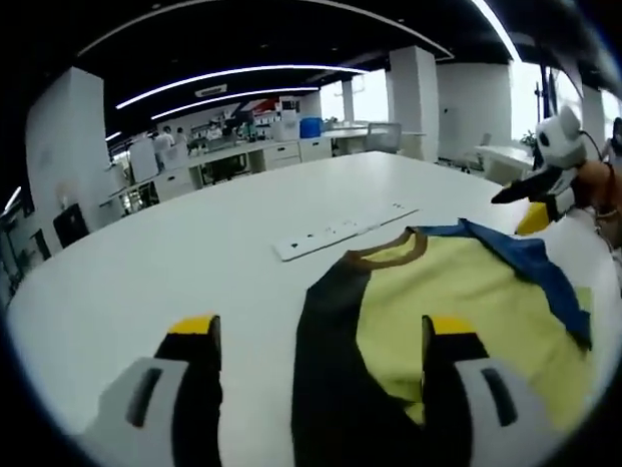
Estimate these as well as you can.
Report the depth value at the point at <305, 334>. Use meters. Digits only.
0.18
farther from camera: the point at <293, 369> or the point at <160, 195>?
point at <160, 195>
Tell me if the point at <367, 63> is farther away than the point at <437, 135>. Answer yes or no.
Yes
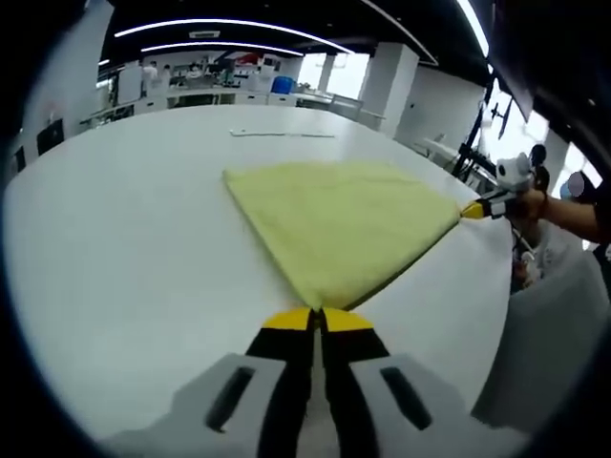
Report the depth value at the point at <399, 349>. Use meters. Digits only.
0.12
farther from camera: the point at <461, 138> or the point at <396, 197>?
point at <461, 138>
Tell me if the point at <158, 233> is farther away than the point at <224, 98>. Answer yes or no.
No
